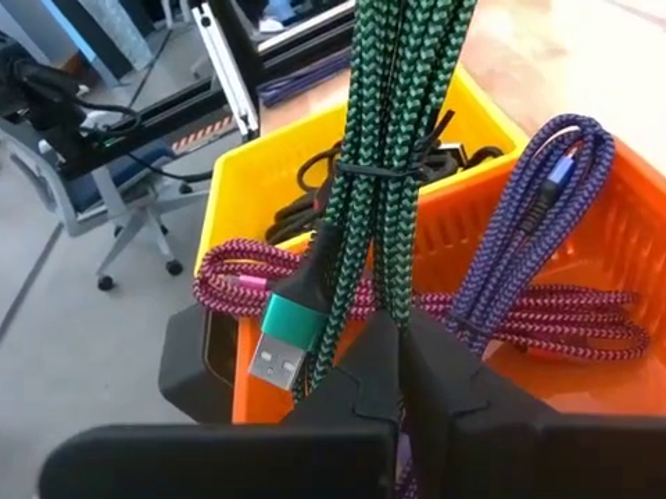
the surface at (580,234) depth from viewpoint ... 181 millimetres
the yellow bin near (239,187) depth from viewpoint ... 273 millimetres
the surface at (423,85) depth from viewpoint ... 90 millimetres
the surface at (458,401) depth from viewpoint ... 64 millimetres
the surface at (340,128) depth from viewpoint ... 269 millimetres
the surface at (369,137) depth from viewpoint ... 96 millimetres
